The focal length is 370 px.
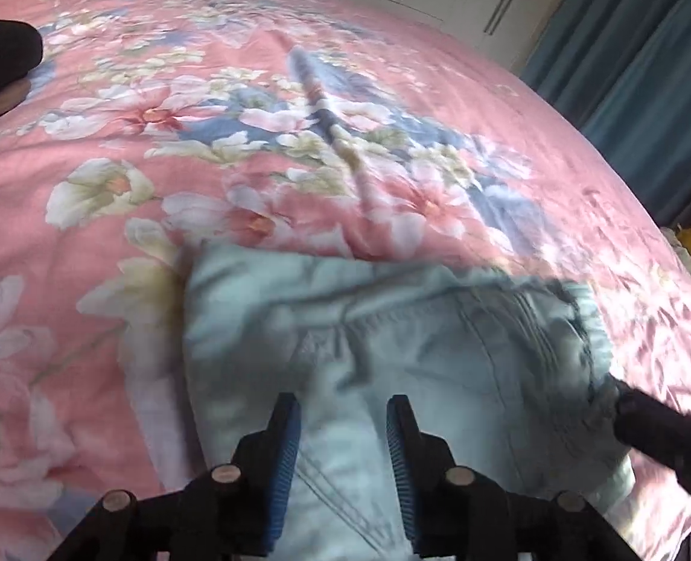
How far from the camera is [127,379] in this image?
0.455 feet

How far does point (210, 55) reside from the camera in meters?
0.369

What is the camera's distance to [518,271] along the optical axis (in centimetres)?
29.4

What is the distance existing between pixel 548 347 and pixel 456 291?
5.9 cm

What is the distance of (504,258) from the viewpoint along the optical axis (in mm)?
299

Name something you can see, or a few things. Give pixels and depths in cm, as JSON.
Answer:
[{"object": "pink floral bedspread", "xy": [44, 257], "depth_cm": 15.8}]

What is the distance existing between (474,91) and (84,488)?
74.2 centimetres

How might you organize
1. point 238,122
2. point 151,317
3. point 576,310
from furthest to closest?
point 238,122, point 576,310, point 151,317

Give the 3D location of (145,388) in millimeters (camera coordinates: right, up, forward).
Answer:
(-87, -45, 139)

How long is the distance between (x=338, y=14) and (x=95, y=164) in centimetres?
88.7

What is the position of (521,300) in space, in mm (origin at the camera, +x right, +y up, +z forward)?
(96, -10, 187)

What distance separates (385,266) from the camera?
0.656 ft

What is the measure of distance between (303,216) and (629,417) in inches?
8.71

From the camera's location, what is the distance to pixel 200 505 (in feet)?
0.201

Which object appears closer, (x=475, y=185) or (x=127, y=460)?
(x=127, y=460)

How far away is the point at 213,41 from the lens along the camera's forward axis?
0.397 meters

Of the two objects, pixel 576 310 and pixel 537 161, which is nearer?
pixel 576 310

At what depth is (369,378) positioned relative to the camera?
0.153 m
